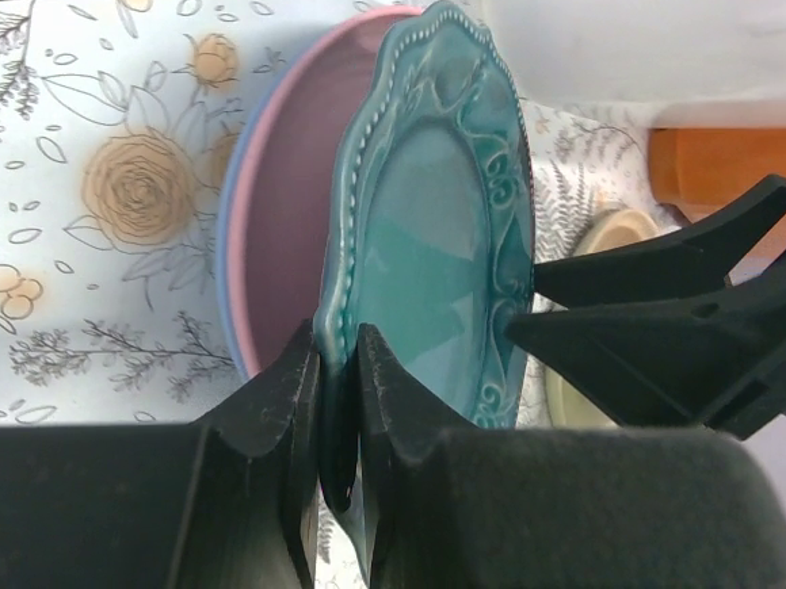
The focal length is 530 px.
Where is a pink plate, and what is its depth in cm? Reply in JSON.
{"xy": [278, 222], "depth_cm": 19.7}
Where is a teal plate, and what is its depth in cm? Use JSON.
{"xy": [431, 251], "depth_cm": 22.0}
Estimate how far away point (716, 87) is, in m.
0.224
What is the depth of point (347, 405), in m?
0.120
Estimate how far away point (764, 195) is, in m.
0.231
